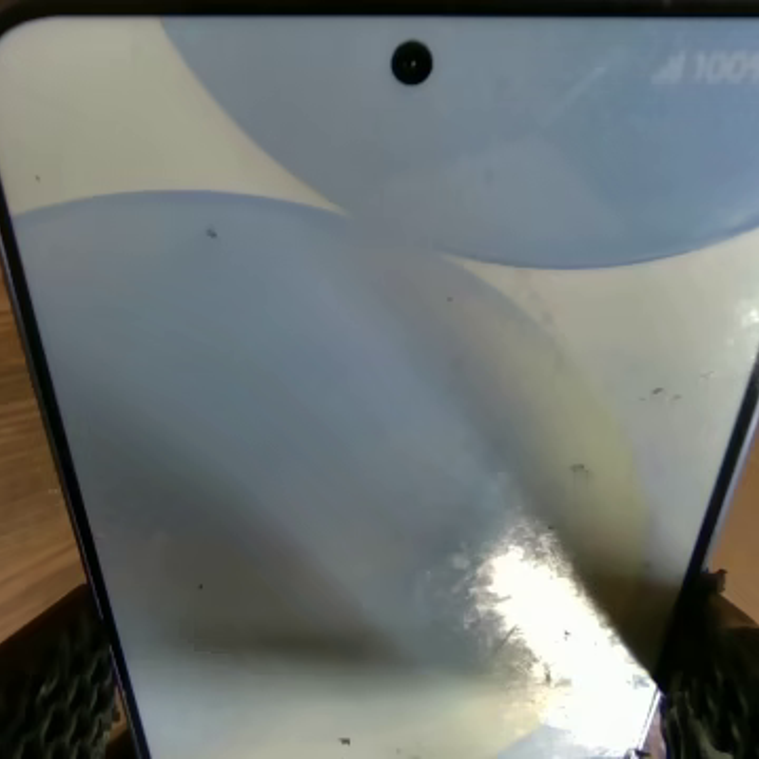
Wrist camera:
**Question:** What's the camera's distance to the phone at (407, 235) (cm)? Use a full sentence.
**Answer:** The distance from the camera to the phone is 6.2 cm.

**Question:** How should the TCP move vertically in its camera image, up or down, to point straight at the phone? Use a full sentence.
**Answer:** Pointing the TCP at the phone means moving it in the image up.

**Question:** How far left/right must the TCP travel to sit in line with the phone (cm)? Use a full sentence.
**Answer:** I need to move sideways to line up with the phone, and the move is 0.5 cm right.

